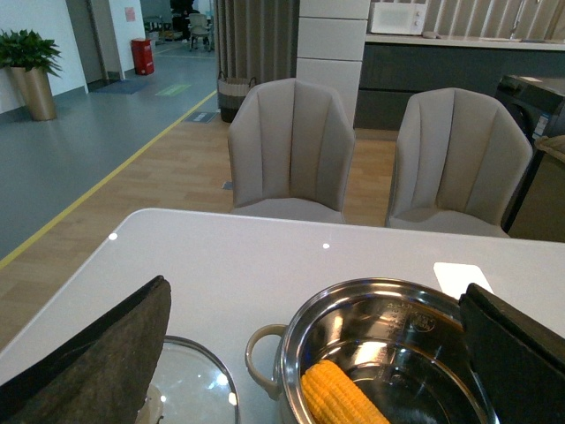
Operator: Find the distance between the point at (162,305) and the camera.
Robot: 3.7 inches
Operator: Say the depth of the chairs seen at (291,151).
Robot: 56.0 inches
